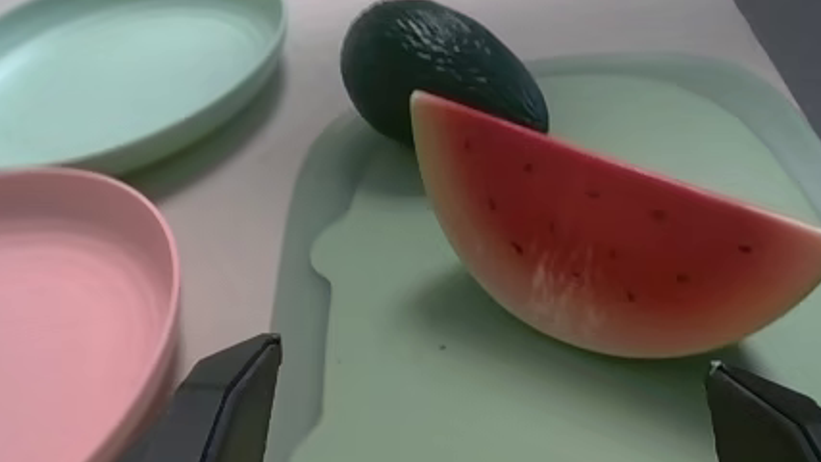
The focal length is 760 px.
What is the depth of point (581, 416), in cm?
23.9
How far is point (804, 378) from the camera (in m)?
0.23
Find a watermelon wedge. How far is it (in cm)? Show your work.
Pixel: (616, 256)
Opposite edges: (427, 194), (780, 315)
Size in pixels = sqrt((780 - 427)^2 + (315 - 194)^2) = 373 px
Actual size ≈ 11.4 cm
Distance from the camera = focal length * actual size / size in pixels = 760 * 11.4 / 373 = 23.2 cm
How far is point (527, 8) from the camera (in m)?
0.41
